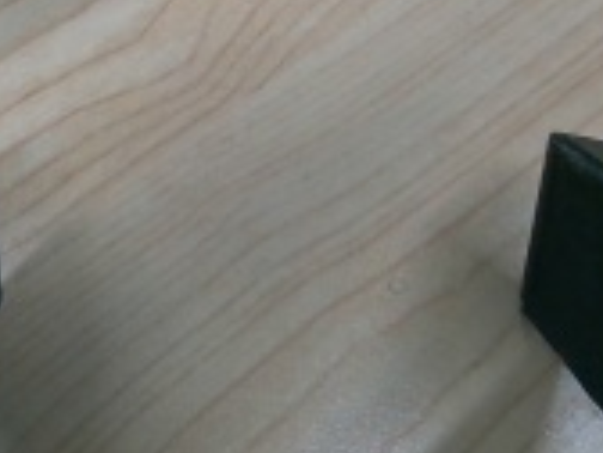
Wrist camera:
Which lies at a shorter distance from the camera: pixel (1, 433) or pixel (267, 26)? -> pixel (1, 433)
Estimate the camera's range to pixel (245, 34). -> approx. 125mm
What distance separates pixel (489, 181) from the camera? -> approx. 119mm
